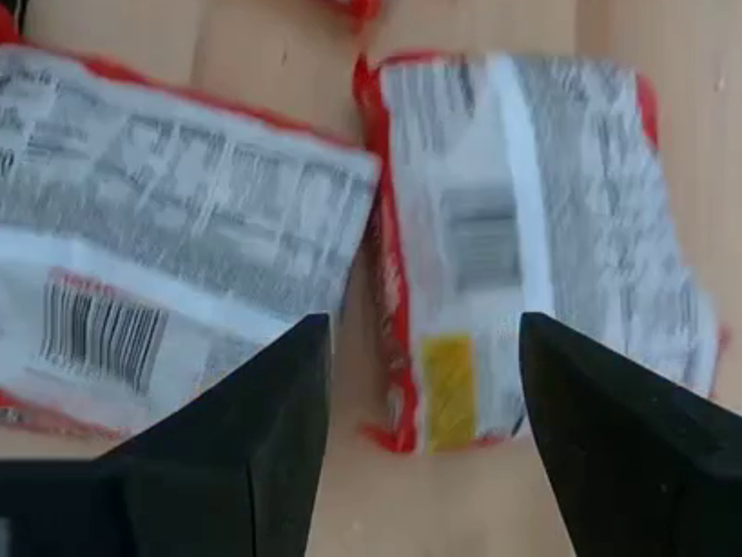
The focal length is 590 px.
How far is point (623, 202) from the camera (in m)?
0.170
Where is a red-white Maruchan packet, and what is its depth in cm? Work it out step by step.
Location: (523, 227)
Endpoints: (378, 254), (676, 240)
Span in pixels = √((676 − 378)² + (254 − 240)²) = 298 px
True span ≈ 8.7 cm
Distance from the camera = focal length × true span ÷ span in pixels = 590 × 8.7 ÷ 298 = 17.2 cm
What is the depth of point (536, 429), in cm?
9.7
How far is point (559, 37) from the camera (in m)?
0.223
